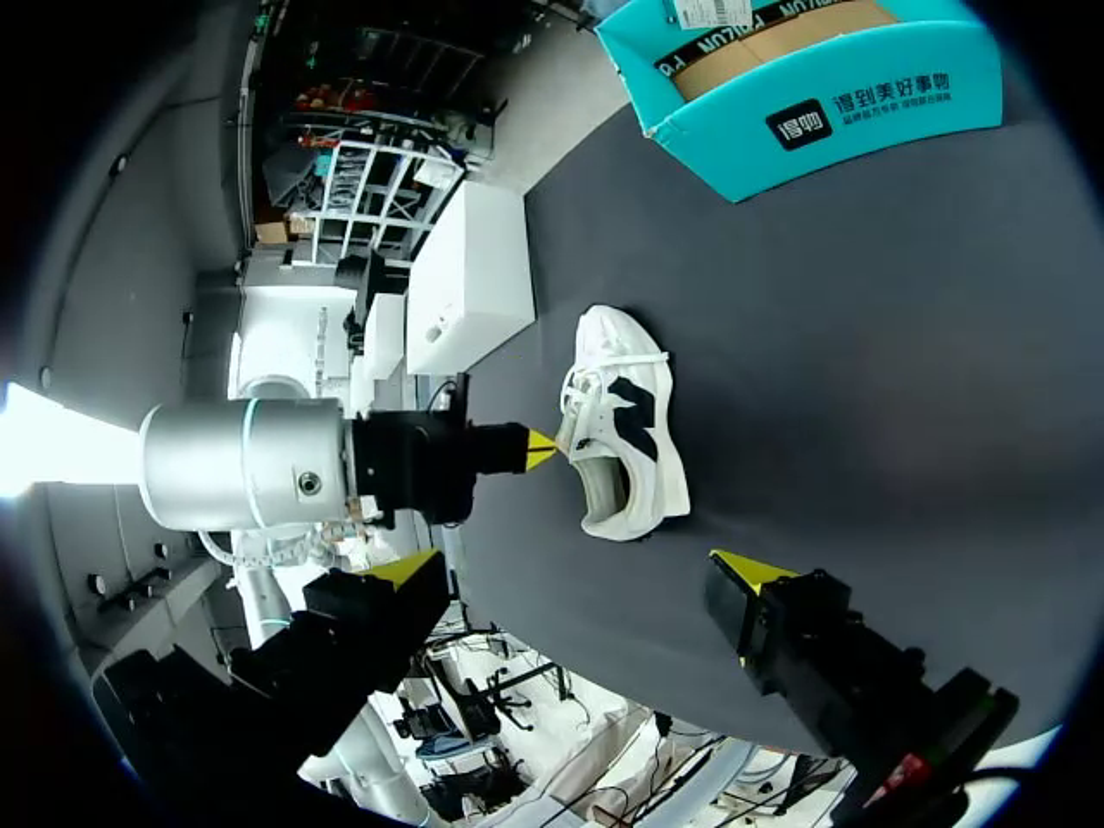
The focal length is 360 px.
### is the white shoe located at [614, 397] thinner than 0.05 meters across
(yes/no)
No

